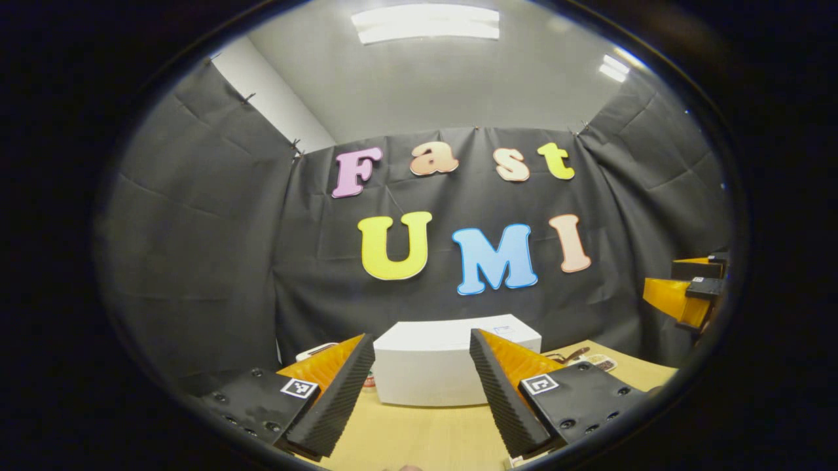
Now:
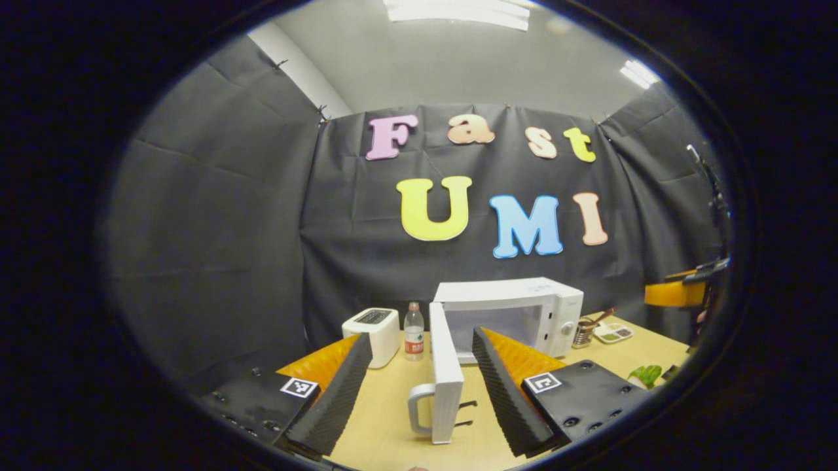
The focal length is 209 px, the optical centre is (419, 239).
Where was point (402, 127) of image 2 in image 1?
[366, 161]
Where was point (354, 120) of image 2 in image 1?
[324, 154]
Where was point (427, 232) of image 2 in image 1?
[386, 271]
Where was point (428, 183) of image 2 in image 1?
[388, 221]
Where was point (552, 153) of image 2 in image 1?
[524, 175]
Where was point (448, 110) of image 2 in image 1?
[413, 138]
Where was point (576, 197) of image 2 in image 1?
[552, 222]
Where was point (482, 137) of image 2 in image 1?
[445, 166]
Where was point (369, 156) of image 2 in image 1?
[335, 193]
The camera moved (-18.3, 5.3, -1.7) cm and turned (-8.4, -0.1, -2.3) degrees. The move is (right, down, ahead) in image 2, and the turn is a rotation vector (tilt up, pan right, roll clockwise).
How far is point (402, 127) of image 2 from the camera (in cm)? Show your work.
Match in image 1: (366, 161)
Lens distortion: too large to triangulate
Depth: about 107.4 cm
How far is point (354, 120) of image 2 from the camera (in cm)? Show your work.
Match in image 1: (324, 154)
Lens distortion: too large to triangulate
Depth: about 113.1 cm
